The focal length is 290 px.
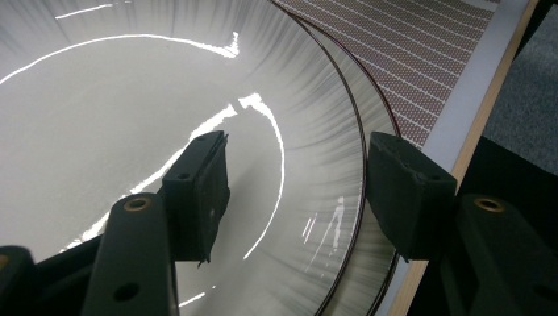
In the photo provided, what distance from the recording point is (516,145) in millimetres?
968

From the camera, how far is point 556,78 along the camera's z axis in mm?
1098

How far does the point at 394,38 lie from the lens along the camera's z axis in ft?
0.646

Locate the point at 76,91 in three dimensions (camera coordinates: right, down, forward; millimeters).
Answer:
(-121, -40, 170)

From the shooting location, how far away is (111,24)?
189 millimetres

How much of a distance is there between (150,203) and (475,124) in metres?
0.188

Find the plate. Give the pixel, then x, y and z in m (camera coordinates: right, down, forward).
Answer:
(132, 99), at (-0.086, -0.034, 0.166)

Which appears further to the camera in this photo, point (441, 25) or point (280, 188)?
point (441, 25)

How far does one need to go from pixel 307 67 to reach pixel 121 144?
0.353 ft

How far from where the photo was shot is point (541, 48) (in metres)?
1.169

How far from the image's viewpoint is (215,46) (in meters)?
0.176

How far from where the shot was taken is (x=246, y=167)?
0.138m

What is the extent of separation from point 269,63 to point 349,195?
0.309 feet

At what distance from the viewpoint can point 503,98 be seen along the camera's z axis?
1.052m

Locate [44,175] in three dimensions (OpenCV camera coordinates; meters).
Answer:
(-0.120, 0.009, 0.144)

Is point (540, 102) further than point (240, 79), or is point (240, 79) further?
point (540, 102)

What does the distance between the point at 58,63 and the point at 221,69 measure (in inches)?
4.13

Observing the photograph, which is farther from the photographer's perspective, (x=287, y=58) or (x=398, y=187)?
(x=287, y=58)
